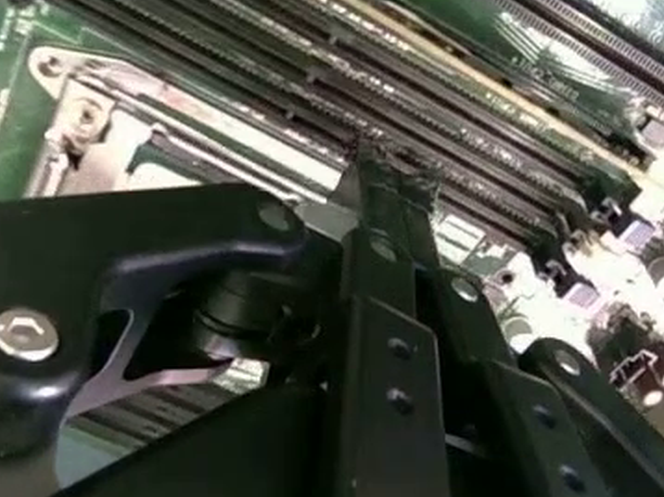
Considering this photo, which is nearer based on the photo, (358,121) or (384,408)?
(384,408)

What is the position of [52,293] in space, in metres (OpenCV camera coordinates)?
(-0.029, 0.005, 0.077)

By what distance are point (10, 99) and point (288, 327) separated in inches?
4.20

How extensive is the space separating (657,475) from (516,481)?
1.10 inches

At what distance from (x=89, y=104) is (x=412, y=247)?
0.283ft

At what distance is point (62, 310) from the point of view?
2.98 inches

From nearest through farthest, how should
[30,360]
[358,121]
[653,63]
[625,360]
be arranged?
[30,360]
[653,63]
[358,121]
[625,360]

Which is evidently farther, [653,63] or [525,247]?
[525,247]

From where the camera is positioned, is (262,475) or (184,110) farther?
(184,110)

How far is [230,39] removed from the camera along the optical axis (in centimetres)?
16.1

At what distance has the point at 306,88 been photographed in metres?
0.17

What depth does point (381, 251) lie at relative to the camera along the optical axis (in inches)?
4.60

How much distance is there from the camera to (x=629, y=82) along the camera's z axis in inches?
6.12

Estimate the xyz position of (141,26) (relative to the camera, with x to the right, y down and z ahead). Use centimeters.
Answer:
(-4.1, -4.8, 16.0)

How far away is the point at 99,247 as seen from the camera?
0.09 meters

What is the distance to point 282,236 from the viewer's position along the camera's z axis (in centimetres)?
10.9

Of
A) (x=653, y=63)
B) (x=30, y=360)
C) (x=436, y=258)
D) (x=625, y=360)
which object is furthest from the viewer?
(x=625, y=360)

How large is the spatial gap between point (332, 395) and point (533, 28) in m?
0.11

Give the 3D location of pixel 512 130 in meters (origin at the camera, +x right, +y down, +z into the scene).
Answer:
(0.042, -0.027, 0.170)

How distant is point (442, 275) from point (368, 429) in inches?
2.06

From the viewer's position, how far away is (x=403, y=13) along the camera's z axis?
0.519 ft

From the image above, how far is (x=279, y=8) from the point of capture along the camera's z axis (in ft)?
0.51
